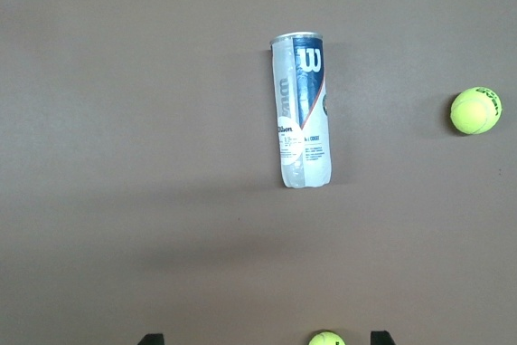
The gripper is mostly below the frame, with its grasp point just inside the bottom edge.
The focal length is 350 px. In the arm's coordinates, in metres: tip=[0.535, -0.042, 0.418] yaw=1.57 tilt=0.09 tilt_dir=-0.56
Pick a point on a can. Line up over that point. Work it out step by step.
Can: pixel (300, 109)
Spot straight below the gripper: (294, 196)
Offset right in the image ≈ 0.011 m
Offset up in the image ≈ 0.130 m
Image right, in the arm's axes = (cos(yaw), sin(yaw)) = (cos(1.57), sin(1.57)) = (0.001, 1.000)
Image up, in the arm's axes = (-sin(yaw), cos(yaw)) = (-1.000, 0.001)
Move = offset right × image right + offset up × image up = 0.011 × (0.001, 1.000) + 0.130 × (-1.000, 0.001) = (-0.130, 0.011) m
Target = tip + move = (0.535, -0.042) + (-0.130, 0.011) = (0.405, -0.031) m
Distance to move = √((-0.130)² + 0.011²) = 0.130 m
Lined up before the move (within 0.02 m)? 0.130 ≥ 0.02, so no
